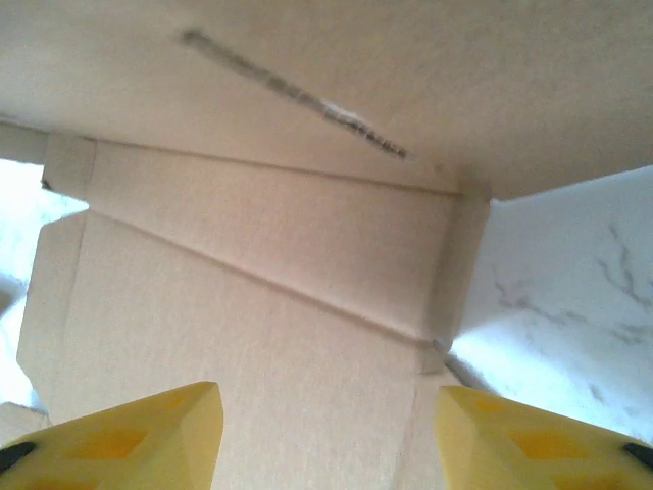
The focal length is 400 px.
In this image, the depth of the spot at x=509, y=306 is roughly 12 cm.
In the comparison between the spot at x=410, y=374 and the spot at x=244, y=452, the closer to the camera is the spot at x=410, y=374.
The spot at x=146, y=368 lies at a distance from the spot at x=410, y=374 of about 16 cm.
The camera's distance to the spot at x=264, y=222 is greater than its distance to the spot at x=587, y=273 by 7 cm.
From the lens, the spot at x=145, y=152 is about 25 cm away.
